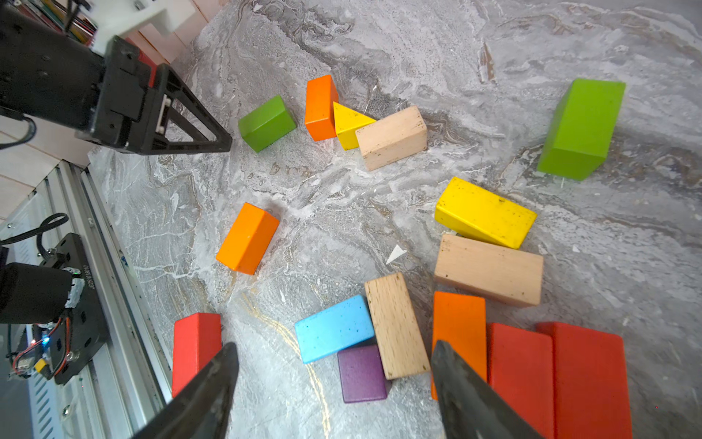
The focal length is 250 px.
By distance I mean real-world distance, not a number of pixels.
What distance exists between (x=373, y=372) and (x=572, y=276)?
15.0cm

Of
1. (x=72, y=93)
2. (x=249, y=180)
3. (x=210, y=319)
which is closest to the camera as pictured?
(x=72, y=93)

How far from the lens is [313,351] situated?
17.9 centimetres

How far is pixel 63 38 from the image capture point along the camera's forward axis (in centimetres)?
14.8

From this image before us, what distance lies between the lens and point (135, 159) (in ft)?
1.30

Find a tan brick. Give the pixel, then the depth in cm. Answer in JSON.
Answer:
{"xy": [397, 327], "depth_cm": 16.6}

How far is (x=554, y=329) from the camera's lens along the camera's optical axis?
14.1 cm

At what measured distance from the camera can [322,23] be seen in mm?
362

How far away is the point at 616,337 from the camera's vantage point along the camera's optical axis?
0.13 metres

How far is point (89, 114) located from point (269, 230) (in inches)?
5.92

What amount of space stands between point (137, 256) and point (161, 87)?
234 mm

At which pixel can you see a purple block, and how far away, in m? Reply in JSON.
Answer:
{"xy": [361, 374], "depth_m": 0.165}

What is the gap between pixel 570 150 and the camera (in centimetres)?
16.9

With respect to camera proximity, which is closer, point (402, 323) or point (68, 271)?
point (402, 323)

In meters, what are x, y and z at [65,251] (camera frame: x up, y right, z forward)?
(-0.047, -0.391, 0.353)

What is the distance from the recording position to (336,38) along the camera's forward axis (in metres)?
0.34

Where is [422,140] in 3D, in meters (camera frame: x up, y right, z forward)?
(0.065, 0.078, 0.222)

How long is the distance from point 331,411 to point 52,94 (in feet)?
0.90

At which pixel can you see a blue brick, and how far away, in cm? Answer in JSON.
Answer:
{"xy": [334, 328], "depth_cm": 18.0}

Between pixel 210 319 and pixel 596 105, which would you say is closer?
pixel 596 105
